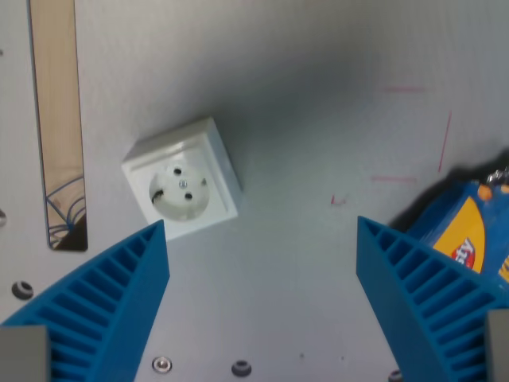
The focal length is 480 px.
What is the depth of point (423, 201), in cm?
37.6
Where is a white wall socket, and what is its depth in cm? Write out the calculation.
Location: (179, 173)
Edge pixels: (165, 133), (199, 228)
Size in pixels = √((199 − 165)² + (228 − 133)²) = 101 px
Real size ≈ 7.3 cm
Depth = focal length × real size ÷ size in pixels = 480 × 7.3 ÷ 101 = 34.7 cm
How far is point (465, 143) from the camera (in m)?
0.36
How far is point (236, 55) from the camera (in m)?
0.33
